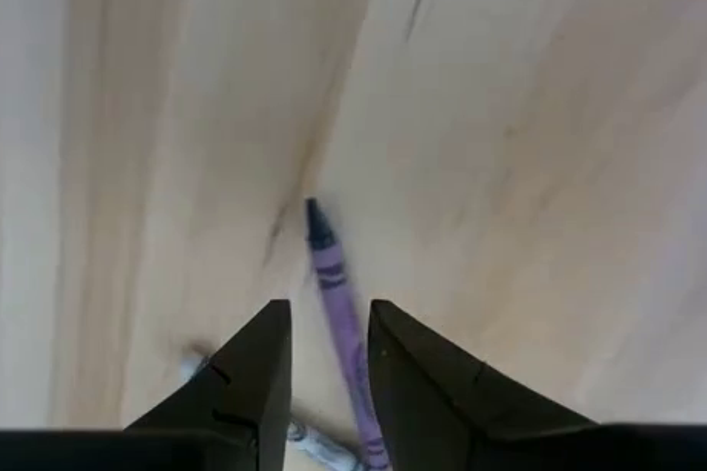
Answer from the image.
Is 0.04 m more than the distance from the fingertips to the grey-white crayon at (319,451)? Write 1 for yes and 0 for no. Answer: 0
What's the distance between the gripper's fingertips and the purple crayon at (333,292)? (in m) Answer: 0.032
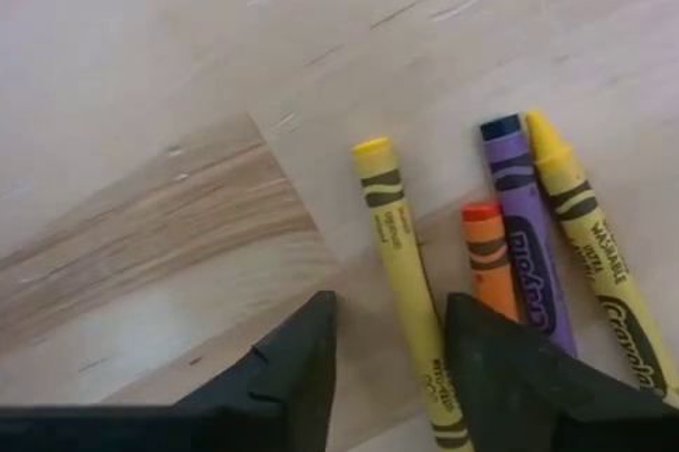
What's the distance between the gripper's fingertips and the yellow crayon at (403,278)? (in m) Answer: 0.013
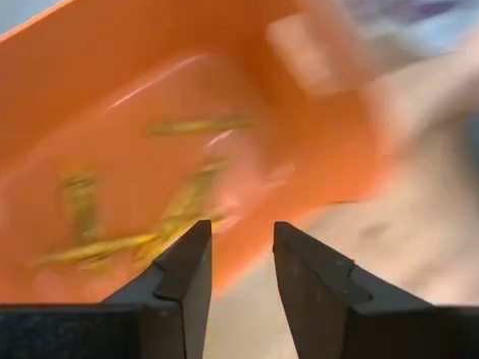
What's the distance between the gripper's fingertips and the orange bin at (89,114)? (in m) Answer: 0.212
